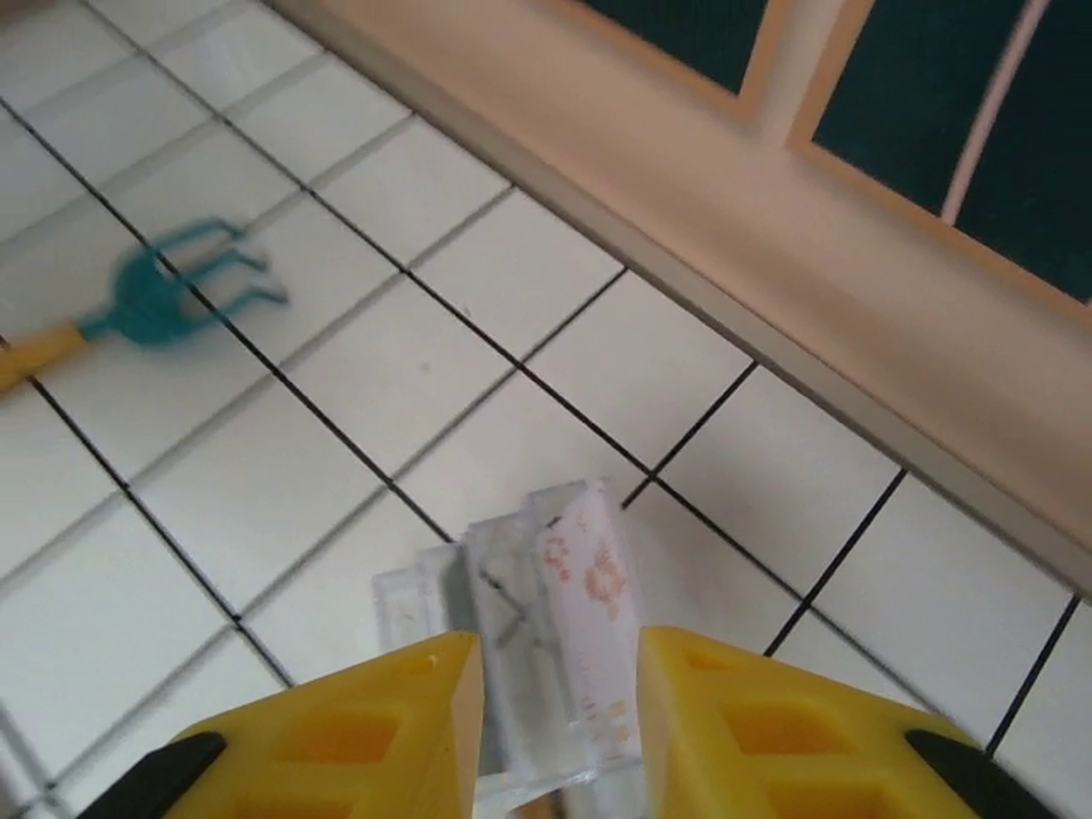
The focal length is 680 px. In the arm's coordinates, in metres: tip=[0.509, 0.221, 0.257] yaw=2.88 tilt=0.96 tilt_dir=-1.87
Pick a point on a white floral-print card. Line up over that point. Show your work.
White floral-print card: at (589, 570)
Where the gripper would land: (536, 737)
Error right in the image ≈ 0.019 m
Error up in the image ≈ 0.053 m
Image right, in the arm's axes = (cos(yaw), sin(yaw)) = (cos(2.88), sin(2.88)) = (-0.966, 0.259)
Image up, in the arm's axes = (-sin(yaw), cos(yaw)) = (-0.259, -0.966)
Move = error right · image right + error up · image up = 0.019 · (-0.966, 0.259) + 0.053 · (-0.259, -0.966) = (-0.032, -0.046) m
New position = tip + move = (0.509, 0.221) + (-0.032, -0.046) = (0.477, 0.175) m
Length of the move = √((-0.032)² + (-0.046)²) = 0.056 m
Already lined up (within 0.02 m)? 0.056 ≥ 0.02, so no
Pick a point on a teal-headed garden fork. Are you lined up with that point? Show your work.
Teal-headed garden fork: at (171, 290)
Where the gripper would land: (536, 737)
Error right in the image ≈ -0.209 m
Error up in the image ≈ 0.239 m
Image right, in the arm's axes = (cos(yaw), sin(yaw)) = (cos(2.88), sin(2.88)) = (-0.966, 0.259)
Image up, in the arm's axes = (-sin(yaw), cos(yaw)) = (-0.259, -0.966)
Move = error right · image right + error up · image up = -0.209 · (-0.966, 0.259) + 0.239 · (-0.259, -0.966) = (0.140, -0.285) m
New position = tip + move = (0.509, 0.221) + (0.140, -0.285) = (0.649, -0.064) m
Length of the move = √(0.140² + (-0.285)²) = 0.318 m
Lined up (within 0.02 m)? 0.318 ≥ 0.02, so no
